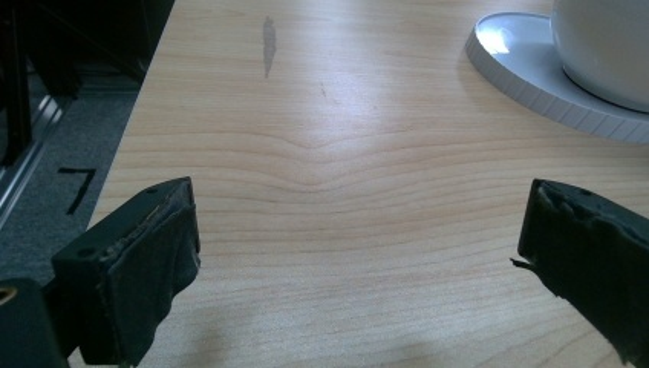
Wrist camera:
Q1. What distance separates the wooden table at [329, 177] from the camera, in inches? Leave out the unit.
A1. 6.4

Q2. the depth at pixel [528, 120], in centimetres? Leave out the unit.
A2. 21.9

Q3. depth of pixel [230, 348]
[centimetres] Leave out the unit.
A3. 10.6

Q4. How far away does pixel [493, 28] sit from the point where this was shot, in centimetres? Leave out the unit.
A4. 28.4

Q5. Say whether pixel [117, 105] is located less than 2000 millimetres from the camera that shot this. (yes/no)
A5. yes

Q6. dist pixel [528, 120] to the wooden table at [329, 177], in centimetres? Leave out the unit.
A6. 14.9

